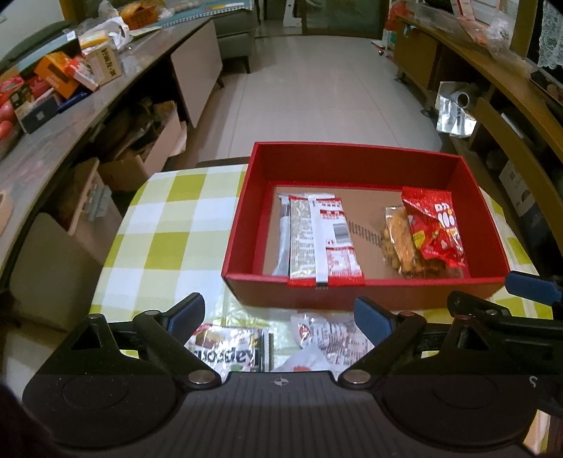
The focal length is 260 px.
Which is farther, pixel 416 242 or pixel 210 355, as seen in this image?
pixel 416 242

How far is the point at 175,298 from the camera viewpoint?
10.91 inches

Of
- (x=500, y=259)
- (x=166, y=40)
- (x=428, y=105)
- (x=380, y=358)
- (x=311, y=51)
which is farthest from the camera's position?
(x=311, y=51)

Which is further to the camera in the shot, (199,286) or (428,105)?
(428,105)

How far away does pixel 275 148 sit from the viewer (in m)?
0.314

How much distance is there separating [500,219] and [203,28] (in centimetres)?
111.3

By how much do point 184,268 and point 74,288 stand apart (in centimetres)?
17.0

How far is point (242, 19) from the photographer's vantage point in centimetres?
93.2

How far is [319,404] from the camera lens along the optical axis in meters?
0.050

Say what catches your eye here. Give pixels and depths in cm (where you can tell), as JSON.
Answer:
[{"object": "checked cloth", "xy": [168, 226], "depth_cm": 33.6}, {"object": "thin silver pack", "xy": [283, 240]}]

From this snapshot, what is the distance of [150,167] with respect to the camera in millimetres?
540

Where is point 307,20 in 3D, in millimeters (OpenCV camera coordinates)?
(219, -1864, 1673)

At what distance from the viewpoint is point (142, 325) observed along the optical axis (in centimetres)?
8.3

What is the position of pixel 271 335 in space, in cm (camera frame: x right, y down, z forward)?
(-1.0, 9.6, 24.9)

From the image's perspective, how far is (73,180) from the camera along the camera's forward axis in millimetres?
380

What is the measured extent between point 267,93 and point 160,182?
89.1cm

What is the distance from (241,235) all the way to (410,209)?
0.179 metres

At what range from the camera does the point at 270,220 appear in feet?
1.070
